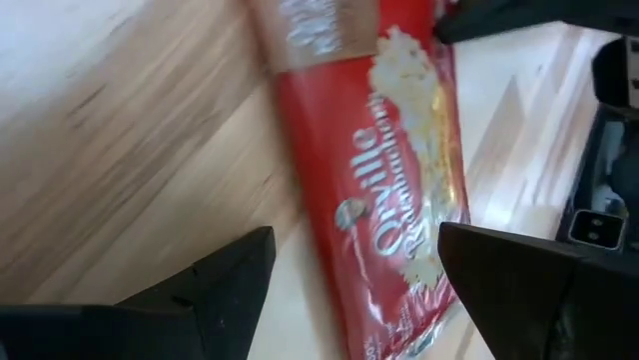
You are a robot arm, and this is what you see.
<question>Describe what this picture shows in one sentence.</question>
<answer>A red Orville Redenbacher's popcorn bag lies on a light wood-grain surface, with dark gripper fingers on either side of it at the bottom of the view and other dark objects at the upper right.</answer>
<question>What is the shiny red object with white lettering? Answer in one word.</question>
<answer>Packet</answer>
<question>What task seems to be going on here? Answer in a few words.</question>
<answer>Picking up a popcorn bag</answer>
<question>Distance of the packet at <389, 170> from the lens?</question>
<answer>125 mm</answer>
